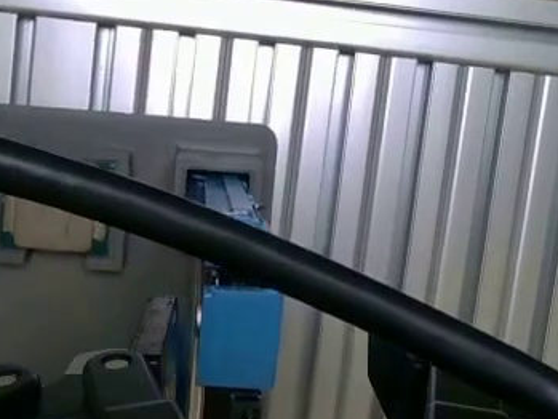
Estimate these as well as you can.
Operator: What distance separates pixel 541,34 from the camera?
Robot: approximately 32.3 cm
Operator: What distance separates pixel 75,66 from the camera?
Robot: approximately 29.7 cm
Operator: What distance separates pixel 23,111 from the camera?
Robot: approximately 29.3 cm
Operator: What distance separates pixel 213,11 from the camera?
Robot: approximately 30.1 cm
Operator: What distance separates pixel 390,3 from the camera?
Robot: approximately 30.9 cm
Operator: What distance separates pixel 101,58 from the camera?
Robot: approximately 29.9 cm
